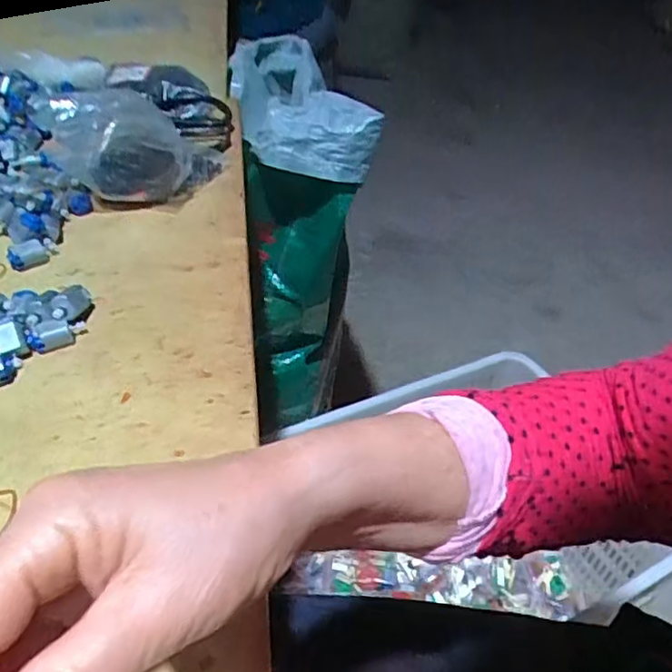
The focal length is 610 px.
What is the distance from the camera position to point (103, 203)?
0.55m

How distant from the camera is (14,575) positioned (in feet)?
0.55

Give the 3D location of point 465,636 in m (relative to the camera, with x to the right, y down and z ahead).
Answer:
(0.097, 0.225, 0.459)

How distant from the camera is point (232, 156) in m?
0.64

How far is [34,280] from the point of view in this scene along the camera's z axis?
48.6 cm

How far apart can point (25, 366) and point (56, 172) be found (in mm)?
242

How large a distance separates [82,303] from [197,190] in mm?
196

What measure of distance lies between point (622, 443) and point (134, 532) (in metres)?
0.25

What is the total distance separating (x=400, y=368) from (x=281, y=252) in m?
0.85

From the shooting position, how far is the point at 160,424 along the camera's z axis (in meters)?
0.38

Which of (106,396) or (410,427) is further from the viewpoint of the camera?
(106,396)

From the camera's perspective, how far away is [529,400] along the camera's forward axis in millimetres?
312

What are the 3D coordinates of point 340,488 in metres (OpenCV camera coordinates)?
(0.001, 0.055, 0.223)

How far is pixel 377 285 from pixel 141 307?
1179 millimetres

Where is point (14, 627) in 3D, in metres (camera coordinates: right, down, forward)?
(-0.088, 0.080, 0.168)

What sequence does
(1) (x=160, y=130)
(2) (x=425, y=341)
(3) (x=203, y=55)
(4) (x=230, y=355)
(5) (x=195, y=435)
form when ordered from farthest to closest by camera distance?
1. (2) (x=425, y=341)
2. (3) (x=203, y=55)
3. (1) (x=160, y=130)
4. (4) (x=230, y=355)
5. (5) (x=195, y=435)

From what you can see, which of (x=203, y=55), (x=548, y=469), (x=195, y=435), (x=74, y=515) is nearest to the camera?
(x=74, y=515)

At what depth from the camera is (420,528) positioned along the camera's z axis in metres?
0.27

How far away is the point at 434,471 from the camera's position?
0.26 meters

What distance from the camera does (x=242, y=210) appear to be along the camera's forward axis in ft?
1.86

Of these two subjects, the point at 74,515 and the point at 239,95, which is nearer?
the point at 74,515

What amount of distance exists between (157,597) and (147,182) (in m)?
0.45

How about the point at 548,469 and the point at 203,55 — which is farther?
the point at 203,55
